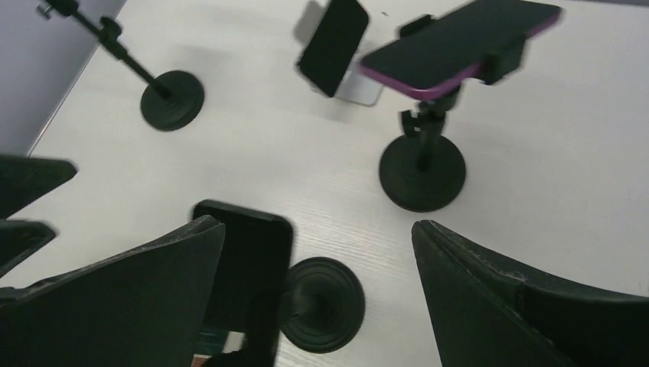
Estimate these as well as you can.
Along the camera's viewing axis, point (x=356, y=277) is 412 millimetres out.
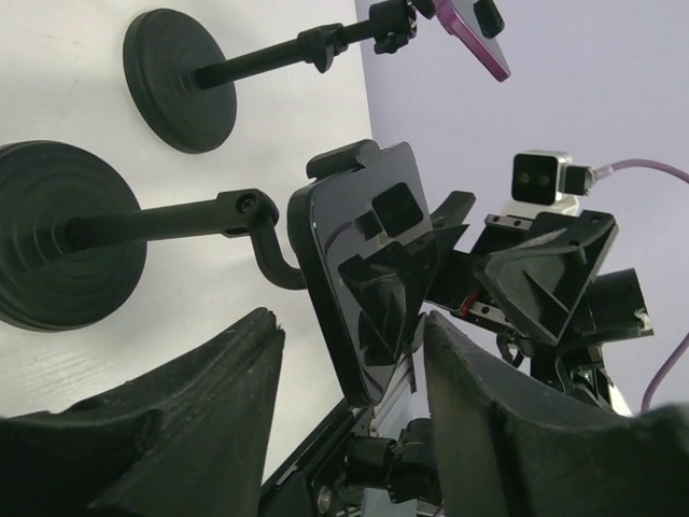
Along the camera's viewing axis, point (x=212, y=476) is 85 millimetres out.
